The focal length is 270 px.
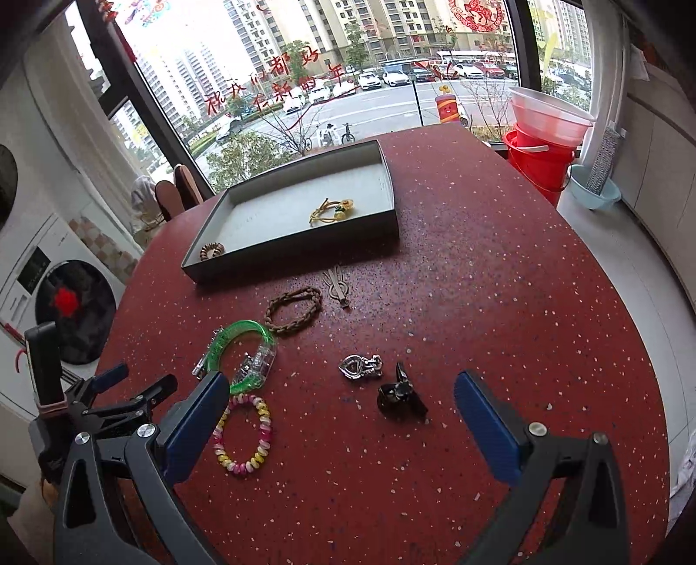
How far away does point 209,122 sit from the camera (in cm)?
96.6

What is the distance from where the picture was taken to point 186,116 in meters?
0.91

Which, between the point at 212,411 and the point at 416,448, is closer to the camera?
the point at 212,411

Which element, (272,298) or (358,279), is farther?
(272,298)

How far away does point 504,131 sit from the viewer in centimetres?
94.5

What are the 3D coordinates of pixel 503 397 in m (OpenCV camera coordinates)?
(0.115, 0.071, 0.155)

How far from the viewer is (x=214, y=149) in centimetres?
109.0

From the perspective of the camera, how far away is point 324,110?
967mm

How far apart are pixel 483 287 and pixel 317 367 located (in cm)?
16.0

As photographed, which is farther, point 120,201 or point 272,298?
point 120,201

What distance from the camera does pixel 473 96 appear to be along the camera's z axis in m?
0.84

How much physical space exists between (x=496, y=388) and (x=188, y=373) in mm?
297

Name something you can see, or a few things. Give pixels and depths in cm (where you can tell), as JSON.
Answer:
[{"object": "front-loading washing machine", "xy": [74, 313]}, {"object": "basin", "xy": [594, 191]}, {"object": "tray", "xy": [300, 250], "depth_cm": 29.5}, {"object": "black clip", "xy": [400, 398], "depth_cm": 16.6}]

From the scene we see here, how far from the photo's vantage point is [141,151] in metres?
0.95

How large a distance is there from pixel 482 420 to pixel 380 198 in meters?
0.30

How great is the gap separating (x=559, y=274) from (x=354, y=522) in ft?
0.88

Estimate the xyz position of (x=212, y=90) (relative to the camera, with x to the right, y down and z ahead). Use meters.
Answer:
(-0.577, -0.929, 0.832)

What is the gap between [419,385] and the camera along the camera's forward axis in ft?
0.60
